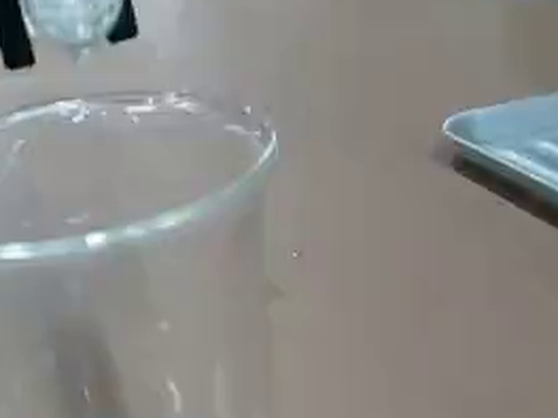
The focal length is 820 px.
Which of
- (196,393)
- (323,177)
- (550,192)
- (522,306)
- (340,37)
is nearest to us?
(196,393)

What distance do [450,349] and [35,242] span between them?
0.508 ft

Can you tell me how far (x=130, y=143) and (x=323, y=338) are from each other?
121mm

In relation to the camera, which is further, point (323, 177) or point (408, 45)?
point (408, 45)

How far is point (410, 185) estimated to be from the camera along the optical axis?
0.375m

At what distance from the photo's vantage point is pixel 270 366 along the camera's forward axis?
247 mm

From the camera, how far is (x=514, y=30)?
623 mm

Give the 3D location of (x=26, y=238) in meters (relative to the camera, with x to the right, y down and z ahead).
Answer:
(-0.047, 0.005, 0.148)

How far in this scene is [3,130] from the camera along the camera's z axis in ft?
0.533

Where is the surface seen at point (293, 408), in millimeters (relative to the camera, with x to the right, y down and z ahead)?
(4, 56, 231)

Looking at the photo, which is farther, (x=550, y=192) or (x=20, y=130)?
(x=550, y=192)

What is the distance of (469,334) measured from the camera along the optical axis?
0.262 meters

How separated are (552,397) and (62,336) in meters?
0.143

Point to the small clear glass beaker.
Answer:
(83,382)

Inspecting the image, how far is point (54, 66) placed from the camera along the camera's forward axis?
25.65 inches

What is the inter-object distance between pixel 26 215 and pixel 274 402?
0.108 meters

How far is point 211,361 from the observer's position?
18.3cm

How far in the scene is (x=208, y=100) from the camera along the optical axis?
20.54 inches
